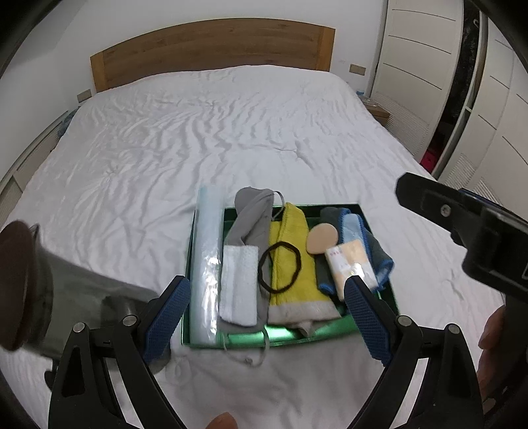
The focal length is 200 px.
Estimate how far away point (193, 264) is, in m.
0.237
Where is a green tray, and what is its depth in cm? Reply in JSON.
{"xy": [290, 336], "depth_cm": 20.3}
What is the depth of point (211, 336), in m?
0.195
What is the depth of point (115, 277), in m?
0.229
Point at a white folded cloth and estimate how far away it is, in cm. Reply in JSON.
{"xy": [239, 283], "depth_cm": 21.3}
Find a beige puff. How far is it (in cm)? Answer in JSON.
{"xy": [321, 239], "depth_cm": 26.1}
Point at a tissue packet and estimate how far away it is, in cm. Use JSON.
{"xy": [349, 264], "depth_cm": 22.2}
